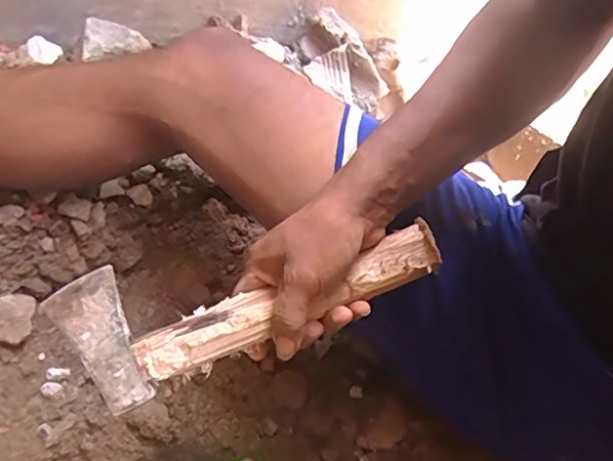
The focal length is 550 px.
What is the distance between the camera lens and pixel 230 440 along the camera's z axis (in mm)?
590

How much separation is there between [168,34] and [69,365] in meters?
0.438

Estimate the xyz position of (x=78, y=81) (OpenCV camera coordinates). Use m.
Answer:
(-0.205, -0.134, 0.494)

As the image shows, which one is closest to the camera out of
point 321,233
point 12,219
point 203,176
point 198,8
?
point 321,233

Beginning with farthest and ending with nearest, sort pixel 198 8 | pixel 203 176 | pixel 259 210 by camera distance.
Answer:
pixel 198 8, pixel 203 176, pixel 259 210

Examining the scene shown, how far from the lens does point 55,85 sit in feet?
1.619

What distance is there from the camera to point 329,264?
1.229ft

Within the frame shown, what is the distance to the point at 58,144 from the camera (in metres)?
0.496

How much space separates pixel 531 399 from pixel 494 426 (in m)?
0.043

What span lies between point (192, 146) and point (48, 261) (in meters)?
0.209

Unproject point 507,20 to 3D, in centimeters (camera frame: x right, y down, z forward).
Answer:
(15.1, -15.7, 41.3)

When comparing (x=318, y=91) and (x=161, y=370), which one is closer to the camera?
(x=161, y=370)

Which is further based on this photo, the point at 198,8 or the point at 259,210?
the point at 198,8

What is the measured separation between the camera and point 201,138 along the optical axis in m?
0.488

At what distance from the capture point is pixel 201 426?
591 mm

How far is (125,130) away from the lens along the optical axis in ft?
1.634

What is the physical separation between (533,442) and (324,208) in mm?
226

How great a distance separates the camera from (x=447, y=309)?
1.476ft

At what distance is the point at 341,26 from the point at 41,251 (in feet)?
1.591

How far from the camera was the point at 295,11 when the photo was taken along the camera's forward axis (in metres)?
0.797

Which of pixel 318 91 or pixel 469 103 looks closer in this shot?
pixel 469 103

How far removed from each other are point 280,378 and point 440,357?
18.3 cm

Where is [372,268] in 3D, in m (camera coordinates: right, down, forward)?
(0.048, 0.028, 0.404)
